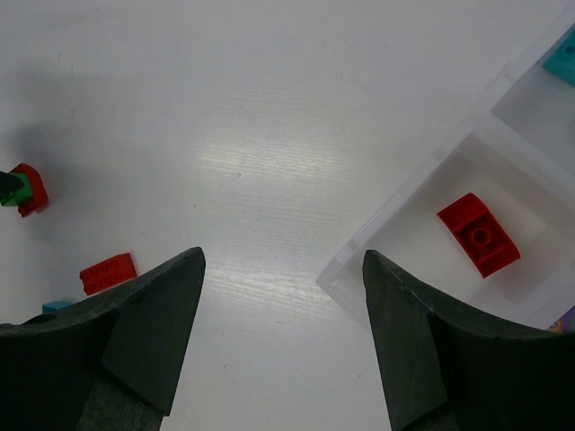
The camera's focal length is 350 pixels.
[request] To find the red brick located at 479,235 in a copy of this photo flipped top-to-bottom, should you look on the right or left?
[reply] Right
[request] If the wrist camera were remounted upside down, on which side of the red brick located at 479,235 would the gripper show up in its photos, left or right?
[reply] Right
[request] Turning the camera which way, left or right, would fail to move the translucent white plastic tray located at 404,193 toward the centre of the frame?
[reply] Left
